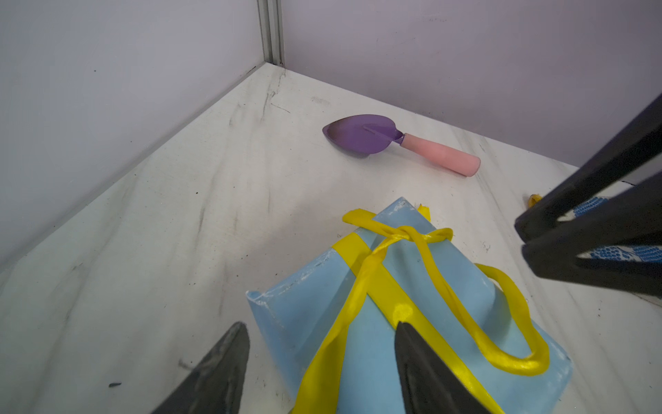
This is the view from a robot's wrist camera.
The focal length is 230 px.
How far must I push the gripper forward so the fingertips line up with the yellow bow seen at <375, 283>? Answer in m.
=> Estimated 0.043 m.
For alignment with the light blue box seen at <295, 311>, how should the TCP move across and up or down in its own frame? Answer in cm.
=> Move 1.7 cm to the left and 2.2 cm down.
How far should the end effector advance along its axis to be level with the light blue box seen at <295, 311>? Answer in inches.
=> The light blue box seen at <295, 311>: 1.2 in.
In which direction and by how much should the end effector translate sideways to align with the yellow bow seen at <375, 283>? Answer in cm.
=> Probably 3.0 cm to the right.
